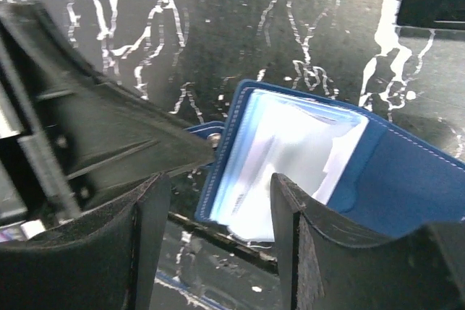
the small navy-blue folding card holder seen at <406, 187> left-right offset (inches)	right by 4
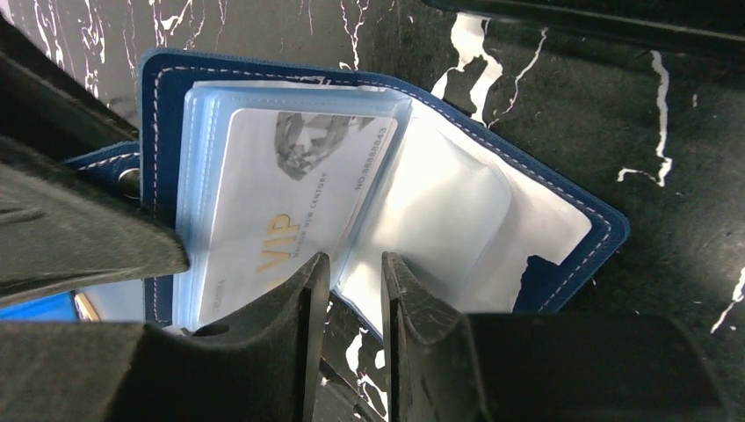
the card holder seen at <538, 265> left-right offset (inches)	right by 2
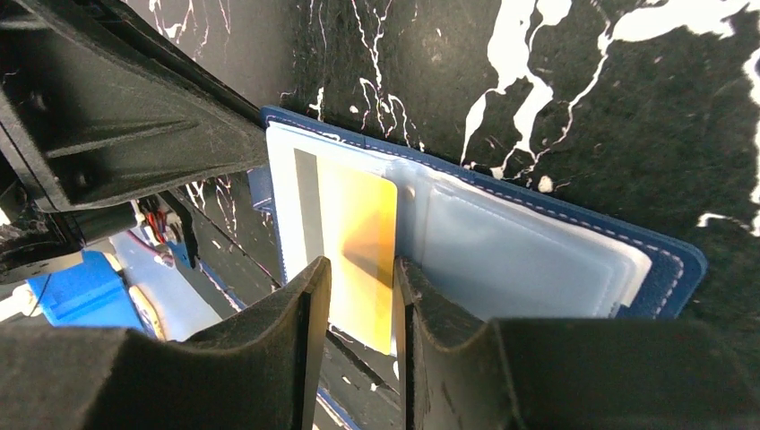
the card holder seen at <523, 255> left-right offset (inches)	right by 2
